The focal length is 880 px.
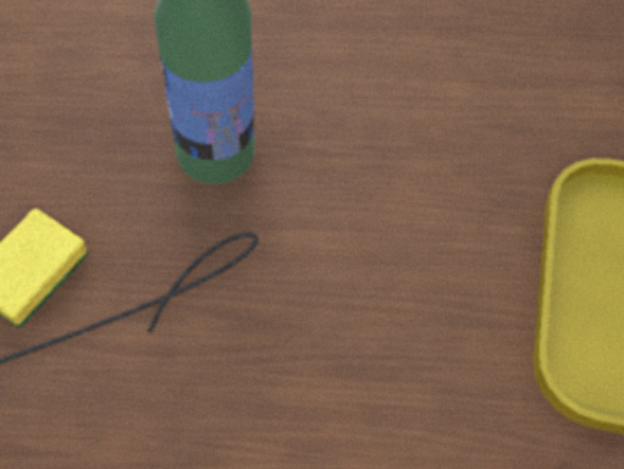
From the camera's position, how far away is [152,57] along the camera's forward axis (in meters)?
0.91

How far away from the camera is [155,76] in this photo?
893 mm

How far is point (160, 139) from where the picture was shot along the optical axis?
0.85 metres

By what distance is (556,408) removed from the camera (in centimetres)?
73.7

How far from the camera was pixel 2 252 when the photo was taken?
0.76 metres

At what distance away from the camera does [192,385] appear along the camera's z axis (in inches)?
28.91

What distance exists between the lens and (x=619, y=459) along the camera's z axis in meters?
0.72

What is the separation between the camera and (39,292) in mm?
748

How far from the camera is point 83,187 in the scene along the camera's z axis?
826 millimetres
